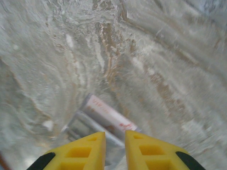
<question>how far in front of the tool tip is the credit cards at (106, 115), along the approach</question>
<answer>0.11 m.</answer>
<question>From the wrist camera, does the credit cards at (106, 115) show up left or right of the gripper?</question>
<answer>Left.</answer>
